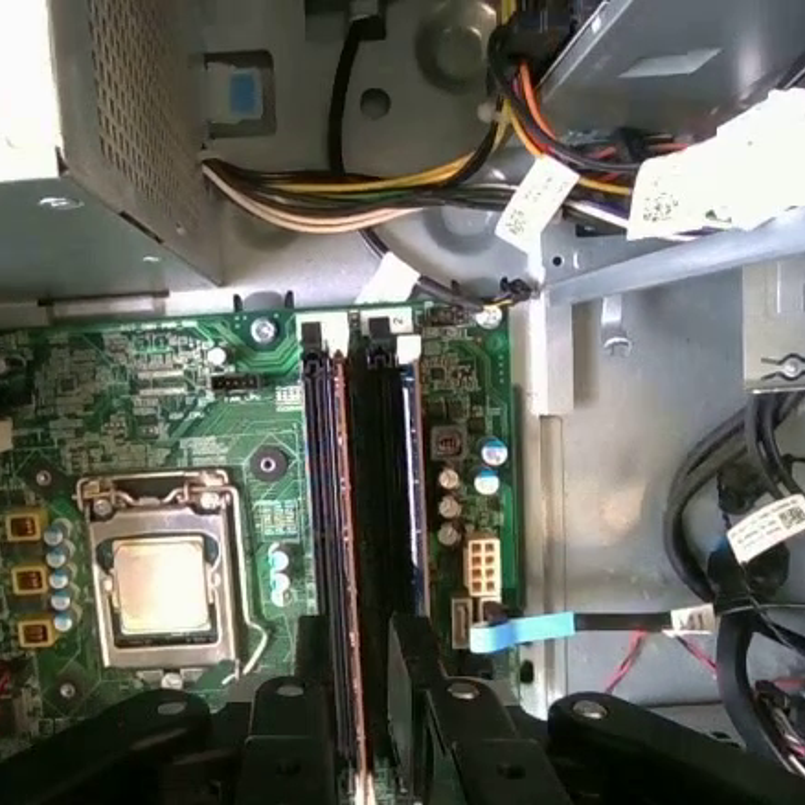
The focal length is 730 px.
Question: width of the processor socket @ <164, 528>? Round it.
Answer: 5 centimetres

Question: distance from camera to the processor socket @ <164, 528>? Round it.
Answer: 24 centimetres

